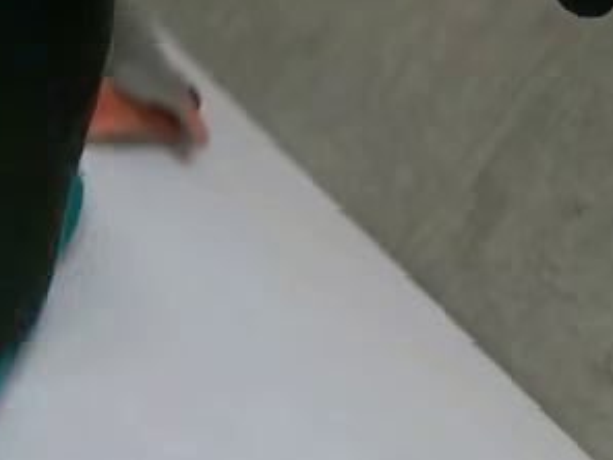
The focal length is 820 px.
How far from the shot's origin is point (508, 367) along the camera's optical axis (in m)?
0.704

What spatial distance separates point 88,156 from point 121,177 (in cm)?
2.5

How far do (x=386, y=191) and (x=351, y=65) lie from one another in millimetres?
125

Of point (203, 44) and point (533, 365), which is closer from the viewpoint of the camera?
point (533, 365)

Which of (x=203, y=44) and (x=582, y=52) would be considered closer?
(x=582, y=52)

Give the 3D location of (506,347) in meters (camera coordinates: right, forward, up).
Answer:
(0.177, 0.705, -0.104)

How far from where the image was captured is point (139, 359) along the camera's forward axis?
0.451m

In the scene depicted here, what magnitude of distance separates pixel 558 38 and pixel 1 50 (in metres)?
0.619

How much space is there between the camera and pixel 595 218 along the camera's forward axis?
2.151ft

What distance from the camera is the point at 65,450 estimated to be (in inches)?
14.75

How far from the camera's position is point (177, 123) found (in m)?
0.676

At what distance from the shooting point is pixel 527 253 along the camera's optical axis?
2.272 feet

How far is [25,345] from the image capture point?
0.418 m

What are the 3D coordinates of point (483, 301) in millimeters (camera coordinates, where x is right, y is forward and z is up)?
(159, 718, -64)

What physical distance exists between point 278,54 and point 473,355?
1.176 feet

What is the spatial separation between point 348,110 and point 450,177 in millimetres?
125

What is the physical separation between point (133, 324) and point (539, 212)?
14.57 inches

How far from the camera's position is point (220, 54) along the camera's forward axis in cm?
88.3

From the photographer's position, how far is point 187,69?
34.54 inches

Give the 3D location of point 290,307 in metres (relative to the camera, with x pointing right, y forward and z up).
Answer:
(-0.010, 0.582, -0.055)
